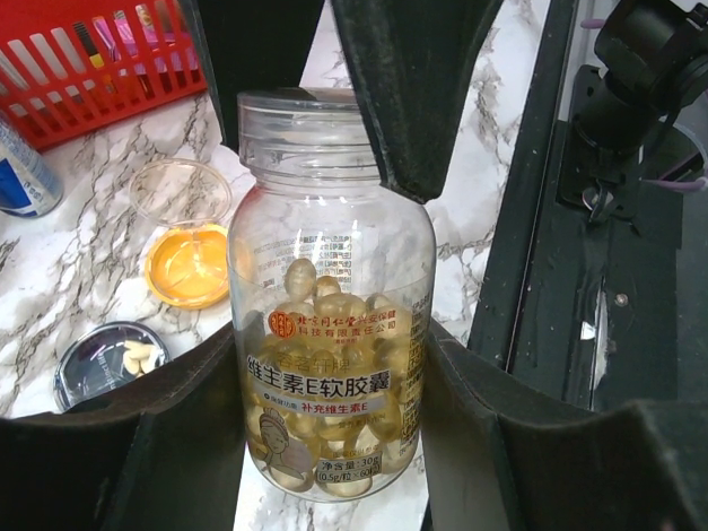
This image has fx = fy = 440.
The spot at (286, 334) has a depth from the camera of 9 cm.
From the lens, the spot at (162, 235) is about 37 cm away.
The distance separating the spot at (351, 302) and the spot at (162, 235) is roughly 33 cm.
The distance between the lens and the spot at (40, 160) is 36 cm.
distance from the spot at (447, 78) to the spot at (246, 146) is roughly 4 cm
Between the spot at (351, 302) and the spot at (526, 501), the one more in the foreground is the spot at (526, 501).
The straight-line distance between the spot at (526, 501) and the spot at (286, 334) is 5 cm.
